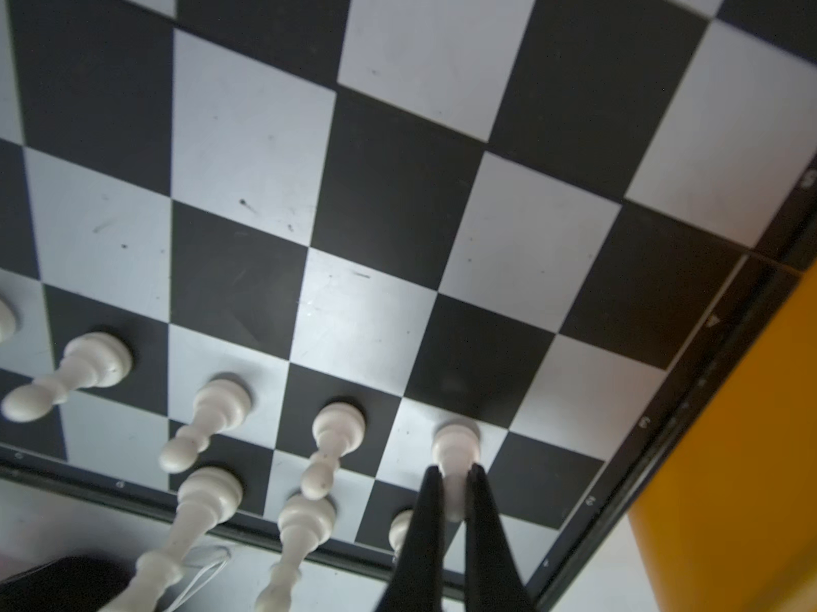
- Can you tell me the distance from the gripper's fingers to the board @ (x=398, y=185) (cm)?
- around 7.6 cm
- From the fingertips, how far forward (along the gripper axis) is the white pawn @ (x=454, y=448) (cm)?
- around 1.1 cm
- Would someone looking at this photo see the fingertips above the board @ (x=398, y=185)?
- no
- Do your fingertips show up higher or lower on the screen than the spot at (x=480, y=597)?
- higher
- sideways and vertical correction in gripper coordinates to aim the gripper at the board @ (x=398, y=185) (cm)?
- left by 1.2 cm; up by 7.1 cm
